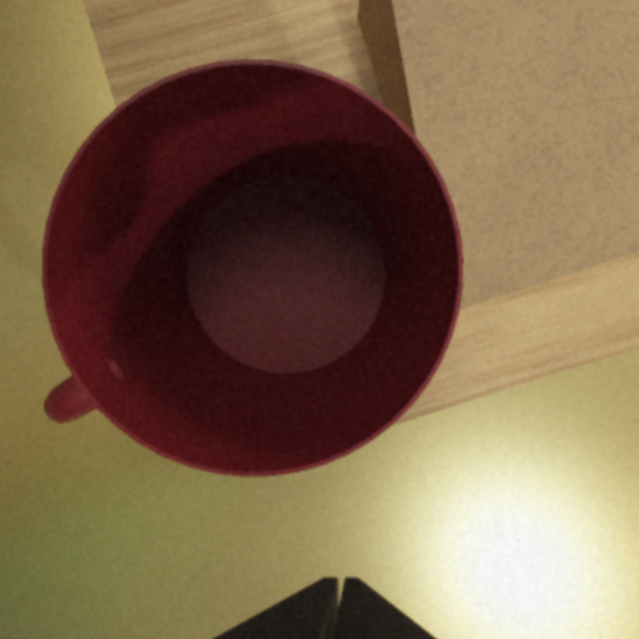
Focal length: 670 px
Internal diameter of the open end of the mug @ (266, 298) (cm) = 9.5
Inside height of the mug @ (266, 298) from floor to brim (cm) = 12.3
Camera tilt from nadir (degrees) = 3
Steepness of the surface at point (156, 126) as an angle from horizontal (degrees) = 88
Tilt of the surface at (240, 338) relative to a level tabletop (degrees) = 0
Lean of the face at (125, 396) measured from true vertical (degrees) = 1
